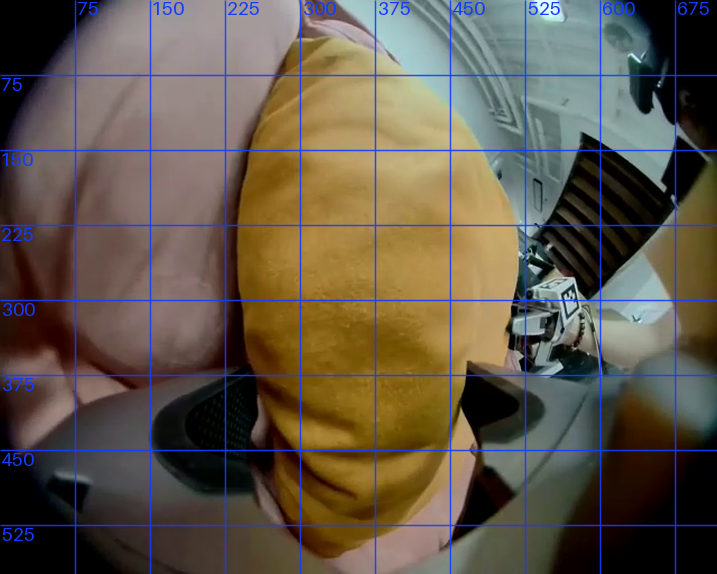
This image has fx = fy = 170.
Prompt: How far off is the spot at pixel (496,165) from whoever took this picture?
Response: Roughly 2.17 m.

